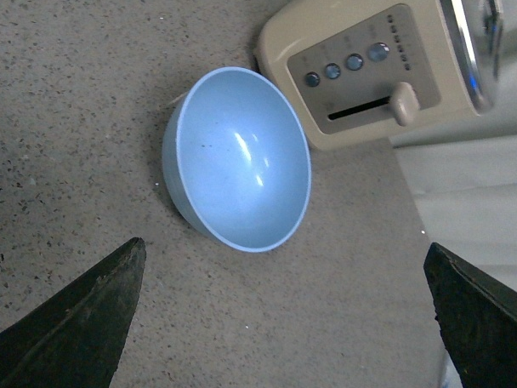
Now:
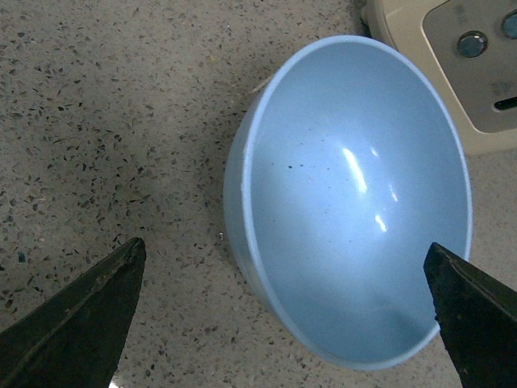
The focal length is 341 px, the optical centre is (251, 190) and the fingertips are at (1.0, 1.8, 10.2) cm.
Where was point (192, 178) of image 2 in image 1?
[139, 145]
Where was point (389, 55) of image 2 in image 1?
[260, 82]
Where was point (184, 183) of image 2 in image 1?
[134, 148]
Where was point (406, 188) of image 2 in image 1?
[274, 161]
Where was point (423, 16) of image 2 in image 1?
[286, 59]
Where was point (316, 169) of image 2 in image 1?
[220, 149]
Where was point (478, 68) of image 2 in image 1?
[316, 93]
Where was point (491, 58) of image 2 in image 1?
[322, 88]
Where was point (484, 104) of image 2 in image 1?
[322, 115]
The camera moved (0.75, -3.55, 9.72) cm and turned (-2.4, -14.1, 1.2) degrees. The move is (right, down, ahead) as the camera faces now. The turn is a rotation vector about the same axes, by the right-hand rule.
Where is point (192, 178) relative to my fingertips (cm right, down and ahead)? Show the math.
In image 1: (139, 145)
Lens distortion: small
Without the rotation = (139, 145) rotated by (2.4, 14.1, -1.2) degrees = (225, 134)
Disparity in y = 134 - 178 = -44 px
Pixels from centre = 134 - 190 = -56 px
Depth = (focal length * move down - pixels from centre * move ahead) / disparity = (341 * (-3.55) - (-56) * 9.72) / (-44) = (-1210.55 - (-544.32)) / (-44) = -666.23 / (-44) = 15.1 cm
Right of the camera = (x - centre x) * depth / focal length = (192 - 251) * 15.1 / 341 = -2.6 cm
Down from the camera = (y - centre y) * depth / focal length = (178 - 190) * 15.1 / 341 = -0.5 cm
Offset = (right, down, depth) - fingertips = (-2.6, -0.5, 15.1) - (1.0, 1.8, 10.2) = (-3.6, -2.3, 4.9) cm
Would closing now pinch that exact spot? no
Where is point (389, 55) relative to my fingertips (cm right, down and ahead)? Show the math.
In image 1: (260, 82)
Lens distortion: small
Without the rotation = (260, 82) rotated by (2.4, 14.1, -1.2) degrees = (344, 61)
Disparity in x = 344 - 389 = -45 px
Pixels from centre = 344 - 251 = 93 px
Depth = (focal length * move right - pixels from centre * move ahead) / disparity = (341 * 0.75 - 93 * 9.72) / (-45) = (255.75 - 903.96) / (-45) = -648.21 / (-45) = 14.4 cm
Right of the camera = (x - centre x) * depth / focal length = (389 - 251) * 14.4 / 341 = 5.8 cm
Down from the camera = (y - centre y) * depth / focal length = (55 - 190) * 14.4 / 341 = -5.7 cm
Offset = (right, down, depth) - fingertips = (5.8, -5.7, 14.4) - (1.0, 1.8, 10.2) = (4.8, -7.5, 4.2) cm
Would closing now pinch that exact spot? no
